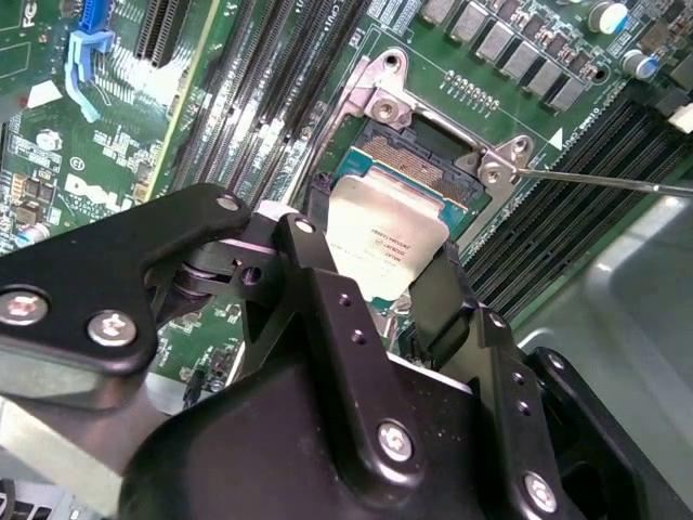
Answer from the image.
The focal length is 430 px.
Relative to the camera, the surface at (x=437, y=231) sits at a depth of 147 mm.
Relative to the camera, the surface at (x=432, y=374) sits at a depth of 93 mm.
Relative to the camera, the surface at (x=396, y=29) sits at a depth of 133 mm.
Relative to the camera, the surface at (x=182, y=387) sits at a depth of 233 mm.
Relative to the camera, the surface at (x=584, y=300) sits at a depth of 184 mm.
Relative to the camera, the surface at (x=468, y=372) sits at a depth of 105 mm.
The camera sees the surface at (x=614, y=221) at a depth of 169 mm.
